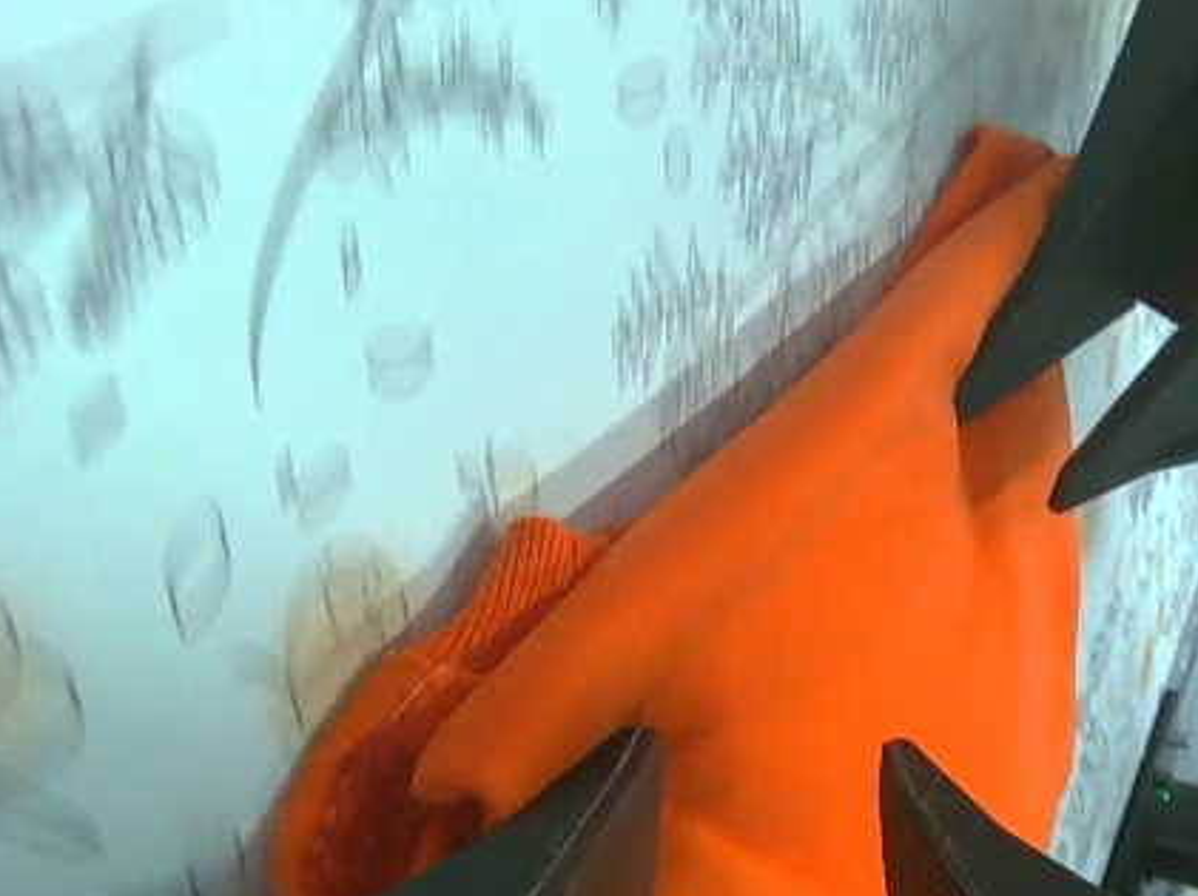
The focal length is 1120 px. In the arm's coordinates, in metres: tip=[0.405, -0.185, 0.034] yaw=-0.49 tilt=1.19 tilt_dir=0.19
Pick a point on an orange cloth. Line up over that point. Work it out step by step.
Orange cloth: pixel (857, 581)
Where the gripper would land: (660, 734)
Gap right in the picture ≈ 0.063 m
Gap up in the picture ≈ 0.009 m
Picture right, in the arm's axes = (cos(yaw), sin(yaw)) = (cos(-0.49), sin(-0.49)) = (0.882, -0.471)
Picture up, in the arm's axes = (-sin(yaw), cos(yaw)) = (0.471, 0.882)
Move = gap right × picture right + gap up × picture up = 0.063 × (0.882, -0.471) + 0.009 × (0.471, 0.882) = (0.060, -0.022) m
Target = tip + move = (0.405, -0.185) + (0.060, -0.022) = (0.465, -0.207) m
Distance to move = √(0.060² + (-0.022)²) = 0.064 m
Lined up before moving (within 0.02 m)? 0.064 ≥ 0.02, so no
